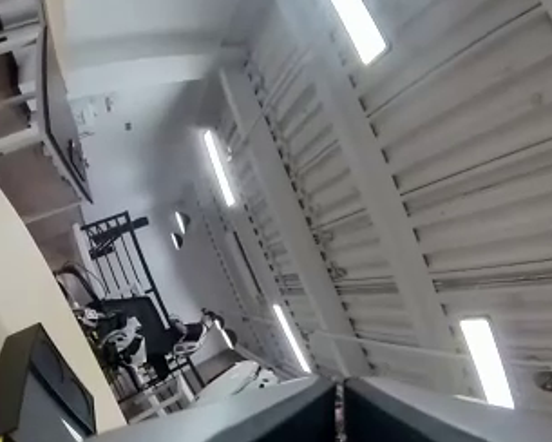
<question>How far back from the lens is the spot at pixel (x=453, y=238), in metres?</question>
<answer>Somewhere near 1.781 m.</answer>
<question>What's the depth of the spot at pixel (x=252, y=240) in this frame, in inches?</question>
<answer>Approximately 191.1 in.</answer>
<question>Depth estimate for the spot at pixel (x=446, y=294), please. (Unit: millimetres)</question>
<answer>Around 1966 mm.</answer>
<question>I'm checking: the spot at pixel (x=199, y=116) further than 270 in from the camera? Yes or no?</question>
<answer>no</answer>
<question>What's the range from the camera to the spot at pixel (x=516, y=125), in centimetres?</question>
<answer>Somewhere near 117.5 cm.</answer>
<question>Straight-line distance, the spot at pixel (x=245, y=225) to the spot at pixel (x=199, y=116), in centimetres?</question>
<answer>It's about 208.8 cm.</answer>
